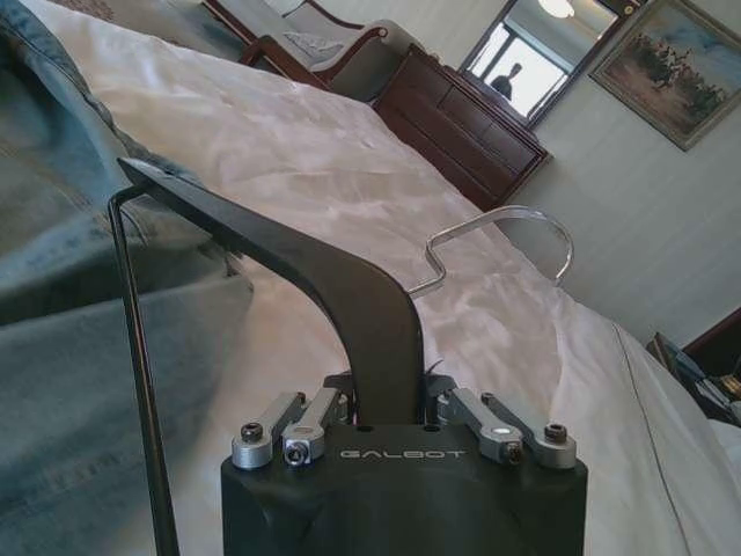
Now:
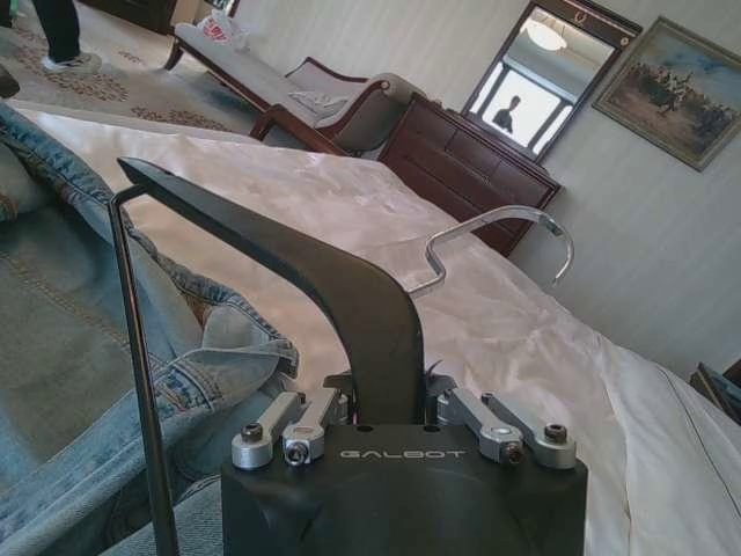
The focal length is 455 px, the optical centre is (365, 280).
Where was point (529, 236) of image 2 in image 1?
[514, 201]
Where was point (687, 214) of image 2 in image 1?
[667, 193]
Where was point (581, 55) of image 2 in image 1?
[583, 22]
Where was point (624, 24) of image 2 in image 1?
out of view
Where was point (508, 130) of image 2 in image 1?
[506, 96]
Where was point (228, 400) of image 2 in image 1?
[163, 241]
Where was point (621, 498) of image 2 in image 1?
[545, 410]
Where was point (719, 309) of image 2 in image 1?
[685, 289]
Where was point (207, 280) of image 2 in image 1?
[164, 159]
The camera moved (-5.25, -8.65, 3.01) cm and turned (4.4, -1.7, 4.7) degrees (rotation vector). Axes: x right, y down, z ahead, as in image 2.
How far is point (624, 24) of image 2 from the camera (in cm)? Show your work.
Match in image 1: out of view, so can't triangulate
Depth: about 285.2 cm
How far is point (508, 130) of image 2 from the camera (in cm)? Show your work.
Match in image 1: (506, 96)
Lens distortion: small
With the camera's turn undone = (506, 96) rotated by (-4.4, 1.7, -4.7) degrees = (503, 123)
Disparity in y = 123 - 130 = -7 px, too small to triangulate
Depth: about 327.3 cm
